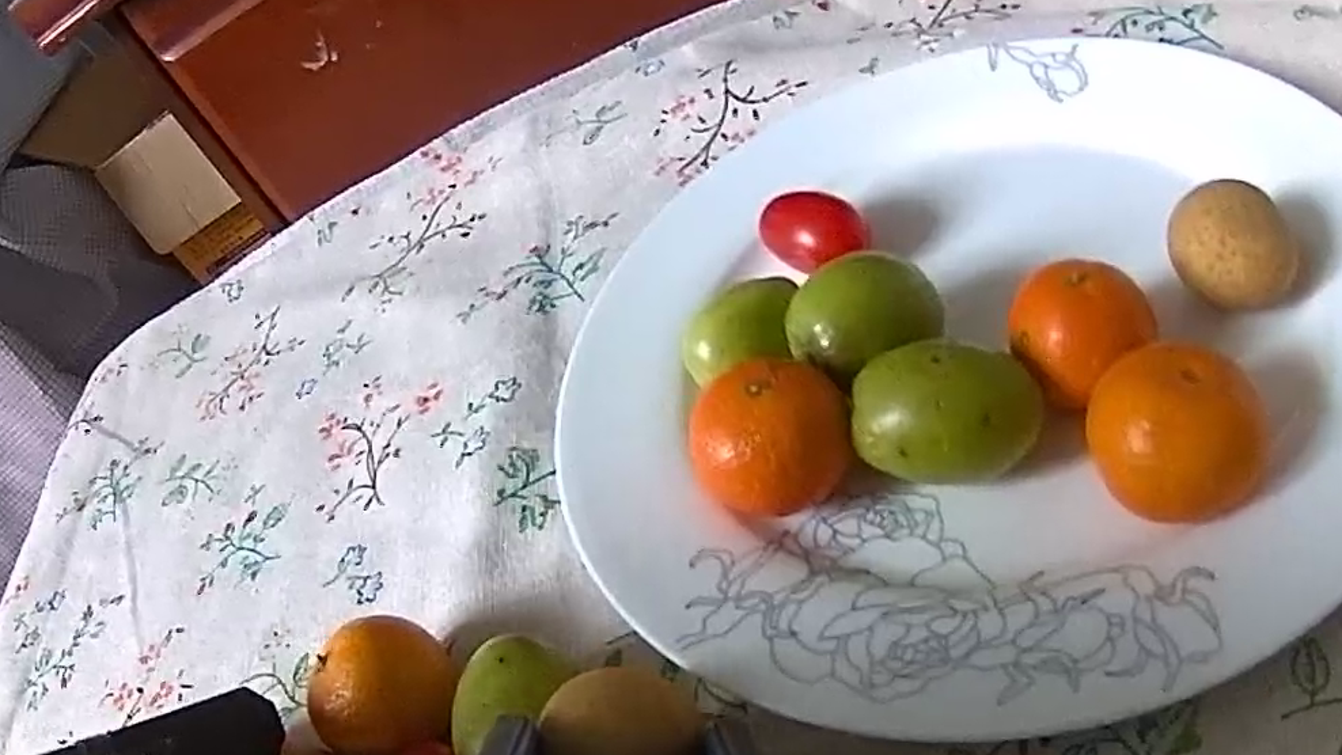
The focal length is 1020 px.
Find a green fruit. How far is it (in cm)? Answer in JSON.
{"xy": [940, 409], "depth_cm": 17.3}
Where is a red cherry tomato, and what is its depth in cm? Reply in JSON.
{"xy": [804, 231], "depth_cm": 23.1}
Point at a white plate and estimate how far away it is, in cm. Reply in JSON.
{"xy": [1016, 606], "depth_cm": 16.1}
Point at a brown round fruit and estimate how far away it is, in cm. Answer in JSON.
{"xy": [1235, 250], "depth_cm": 16.3}
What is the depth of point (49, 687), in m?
0.307
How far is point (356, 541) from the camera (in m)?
0.273
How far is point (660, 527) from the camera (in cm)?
20.7
